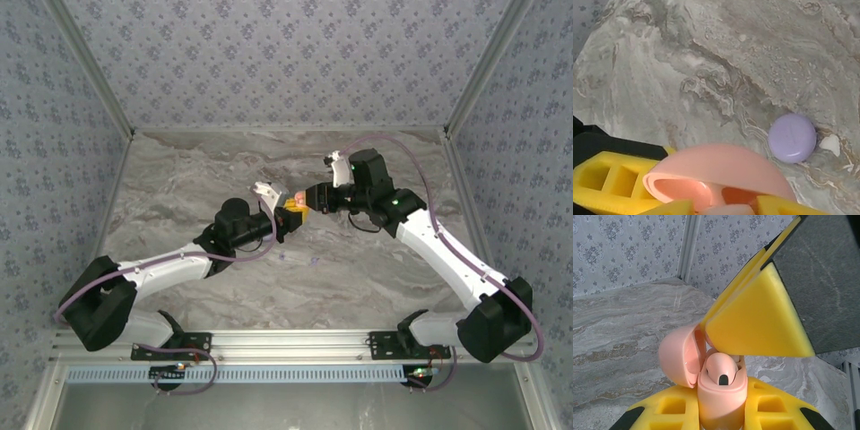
- Would you say the purple disc at (792, 137) sits under 0.14 m away from the camera?
Options: Yes | No
- No
- So how far away from us is the table at (834, 4) in this picture?
Options: 0.371 m | 0.612 m
- 0.371 m
- Estimate how far from the lens the spot at (697, 204) is.
Options: 0.046 m | 0.209 m | 0.098 m
- 0.098 m
- Find the depth of the spot at (682, 80).
Options: 0.477 m | 0.293 m
- 0.477 m
- depth from camera for the spot at (762, 1)
Options: 0.776 m | 0.433 m
- 0.433 m
